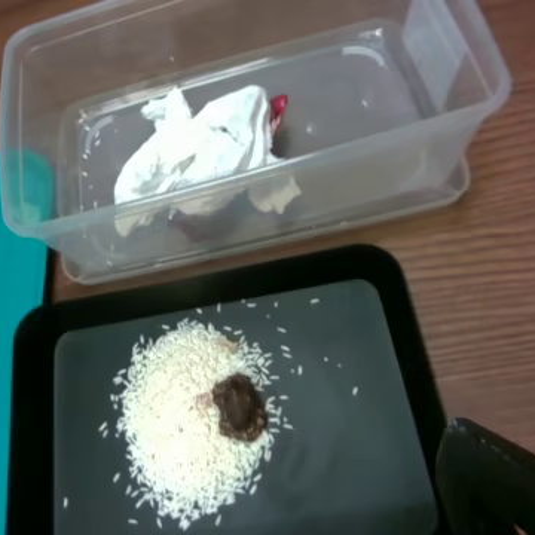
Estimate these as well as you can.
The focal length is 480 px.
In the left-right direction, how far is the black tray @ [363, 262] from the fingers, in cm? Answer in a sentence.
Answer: The lateral shift required before the jaws line up with the black tray @ [363, 262] is 11 centimeters right.
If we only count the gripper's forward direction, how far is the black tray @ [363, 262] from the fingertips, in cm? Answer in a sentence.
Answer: Moving straight along its axis, the tool tip reaches the level of the black tray @ [363, 262] after 23 centimeters.
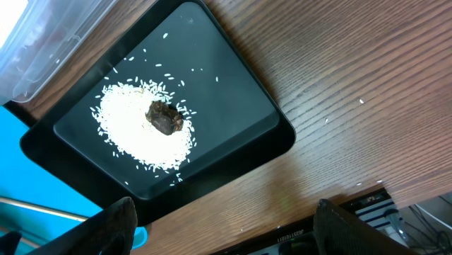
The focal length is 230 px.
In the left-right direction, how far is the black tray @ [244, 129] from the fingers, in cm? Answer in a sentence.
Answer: The lateral shift required before the jaws line up with the black tray @ [244, 129] is 2 centimeters right.
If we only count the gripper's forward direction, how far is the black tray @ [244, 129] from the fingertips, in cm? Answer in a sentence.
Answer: Moving straight along its axis, the tool tip reaches the level of the black tray @ [244, 129] after 18 centimeters.
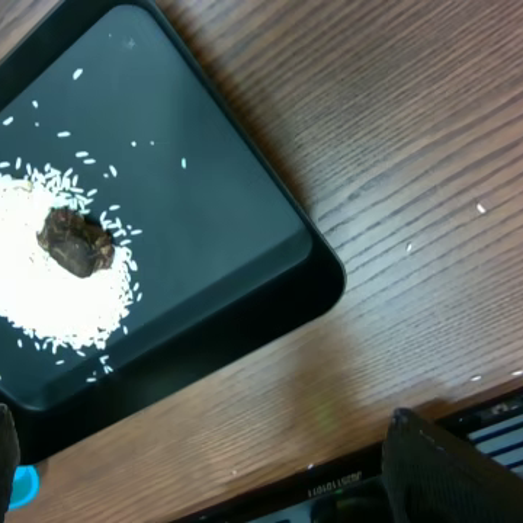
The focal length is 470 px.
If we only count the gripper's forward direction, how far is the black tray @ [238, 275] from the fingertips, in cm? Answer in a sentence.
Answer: Moving straight along its axis, the tool tip reaches the level of the black tray @ [238, 275] after 18 centimeters.
